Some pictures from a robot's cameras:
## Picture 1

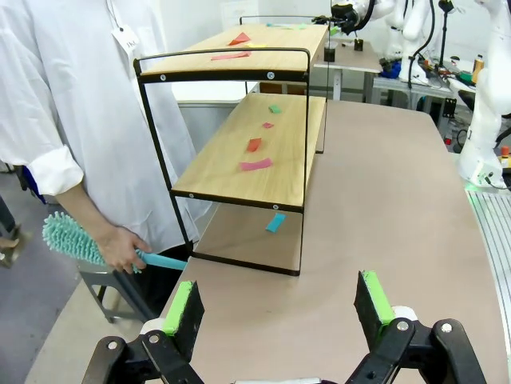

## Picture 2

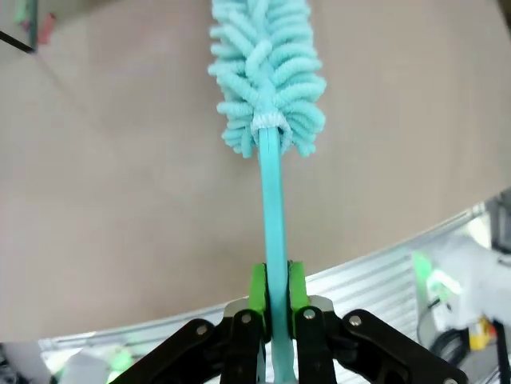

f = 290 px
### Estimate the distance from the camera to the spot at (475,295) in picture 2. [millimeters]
403 mm

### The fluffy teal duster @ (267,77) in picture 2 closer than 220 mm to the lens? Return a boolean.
true

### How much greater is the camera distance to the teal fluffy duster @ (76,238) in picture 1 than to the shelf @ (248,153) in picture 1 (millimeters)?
131 mm

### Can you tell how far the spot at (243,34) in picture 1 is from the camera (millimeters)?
452 mm

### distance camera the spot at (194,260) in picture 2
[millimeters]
330 mm

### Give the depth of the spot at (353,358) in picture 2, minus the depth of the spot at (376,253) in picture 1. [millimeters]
-414 mm

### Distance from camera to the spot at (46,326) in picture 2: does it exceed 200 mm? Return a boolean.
true

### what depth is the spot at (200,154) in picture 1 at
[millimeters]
497 mm

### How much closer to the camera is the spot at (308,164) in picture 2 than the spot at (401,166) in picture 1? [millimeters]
376 mm

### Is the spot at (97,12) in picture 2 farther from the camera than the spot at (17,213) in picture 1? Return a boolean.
false

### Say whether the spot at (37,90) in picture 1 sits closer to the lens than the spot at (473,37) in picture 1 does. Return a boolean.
true

